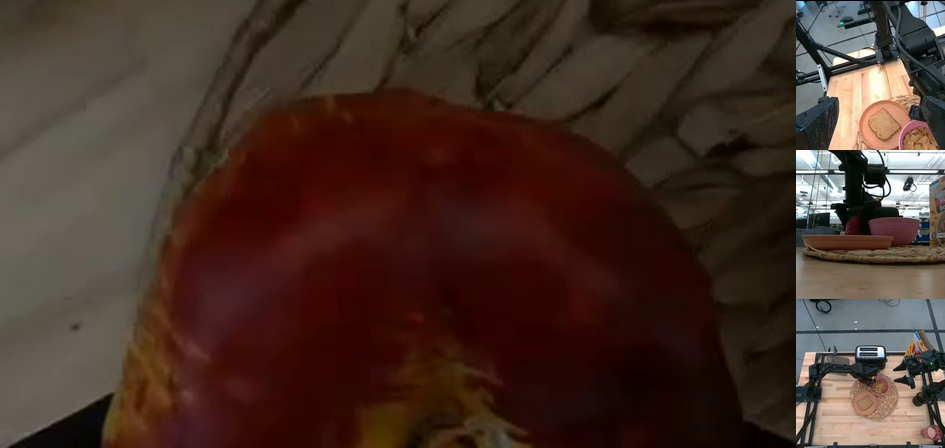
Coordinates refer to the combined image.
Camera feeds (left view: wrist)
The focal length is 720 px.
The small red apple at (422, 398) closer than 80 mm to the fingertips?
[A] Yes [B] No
A
